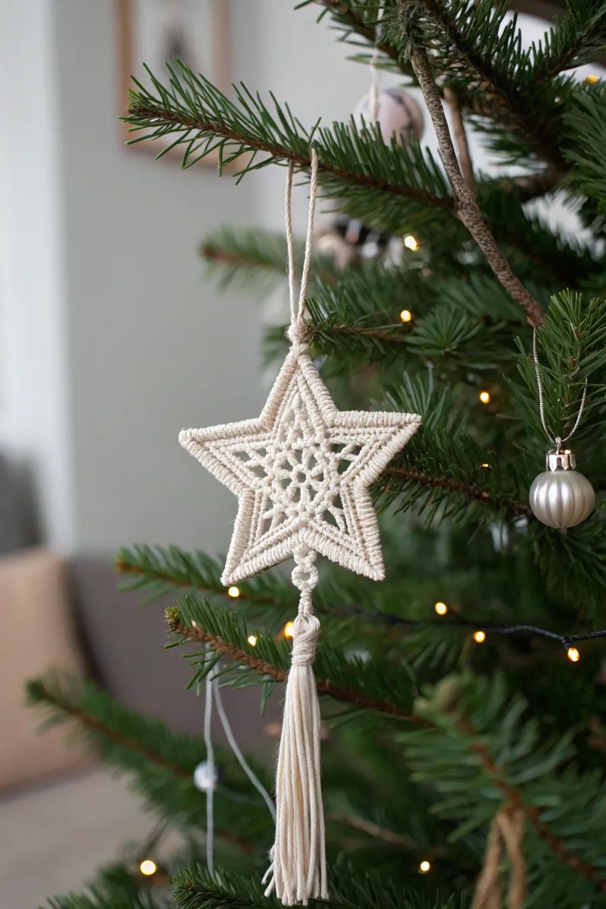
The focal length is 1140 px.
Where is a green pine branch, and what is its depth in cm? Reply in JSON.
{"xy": [285, 140], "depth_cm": 49.7}
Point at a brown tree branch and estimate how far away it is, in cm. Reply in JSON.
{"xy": [468, 198], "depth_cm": 47.7}
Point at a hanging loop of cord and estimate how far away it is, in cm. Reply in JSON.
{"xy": [305, 277], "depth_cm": 49.0}
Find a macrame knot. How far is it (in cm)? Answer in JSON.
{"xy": [305, 640], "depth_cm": 47.6}
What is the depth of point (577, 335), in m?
0.44
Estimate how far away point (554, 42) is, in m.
0.47
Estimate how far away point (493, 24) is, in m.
0.46
